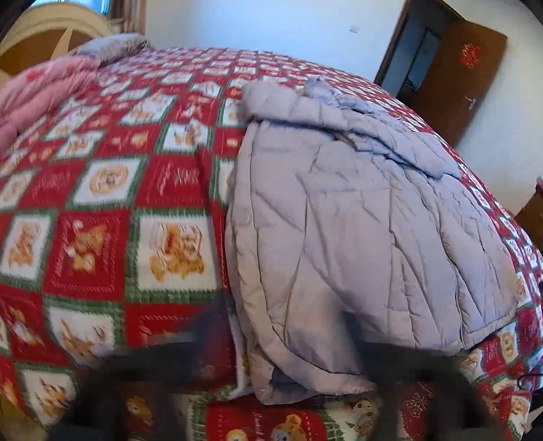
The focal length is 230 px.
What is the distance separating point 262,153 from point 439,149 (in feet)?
1.572

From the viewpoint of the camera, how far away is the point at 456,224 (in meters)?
0.249

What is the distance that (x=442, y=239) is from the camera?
0.744 ft

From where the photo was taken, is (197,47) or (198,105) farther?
(197,47)

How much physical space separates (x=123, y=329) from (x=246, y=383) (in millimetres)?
99

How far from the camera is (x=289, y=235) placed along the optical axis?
0.173 m

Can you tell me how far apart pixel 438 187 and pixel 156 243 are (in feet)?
1.382

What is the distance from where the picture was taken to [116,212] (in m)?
0.189

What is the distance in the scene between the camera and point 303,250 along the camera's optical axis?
16.4 cm

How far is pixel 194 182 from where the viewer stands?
238 millimetres

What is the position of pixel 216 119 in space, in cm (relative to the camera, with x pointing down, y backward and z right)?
(-17.4, -35.5, -9.4)

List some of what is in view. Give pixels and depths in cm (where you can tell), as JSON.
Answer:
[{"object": "brown door", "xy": [453, 77]}, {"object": "lilac-grey quilted coat", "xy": [347, 221], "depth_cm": 19.3}, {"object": "folded pink quilt", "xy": [24, 103]}]

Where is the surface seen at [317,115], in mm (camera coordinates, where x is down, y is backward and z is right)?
(-172, -335, 74)

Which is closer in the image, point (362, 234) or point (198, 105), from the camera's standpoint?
point (362, 234)

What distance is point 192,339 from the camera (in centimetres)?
6.9

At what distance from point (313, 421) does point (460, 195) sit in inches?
17.99

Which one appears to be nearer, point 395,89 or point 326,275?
point 326,275

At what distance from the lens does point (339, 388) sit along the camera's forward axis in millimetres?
114
